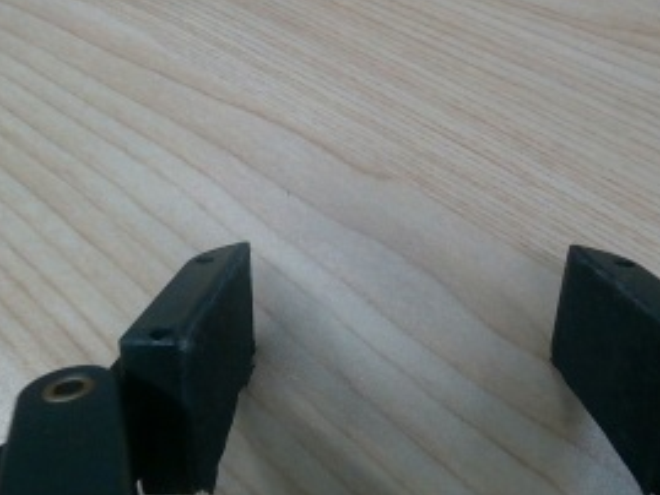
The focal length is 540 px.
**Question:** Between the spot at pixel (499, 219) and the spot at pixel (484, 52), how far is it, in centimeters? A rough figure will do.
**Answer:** about 6 centimeters

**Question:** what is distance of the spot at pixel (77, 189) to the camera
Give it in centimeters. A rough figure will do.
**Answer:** about 13 centimeters

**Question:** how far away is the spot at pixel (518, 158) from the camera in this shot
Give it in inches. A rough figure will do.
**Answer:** about 5 inches

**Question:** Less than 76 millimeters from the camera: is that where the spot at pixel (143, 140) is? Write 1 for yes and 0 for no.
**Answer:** 0

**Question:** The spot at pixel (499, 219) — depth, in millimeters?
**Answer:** about 120 millimeters

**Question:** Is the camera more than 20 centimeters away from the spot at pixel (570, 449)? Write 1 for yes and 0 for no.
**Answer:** 0

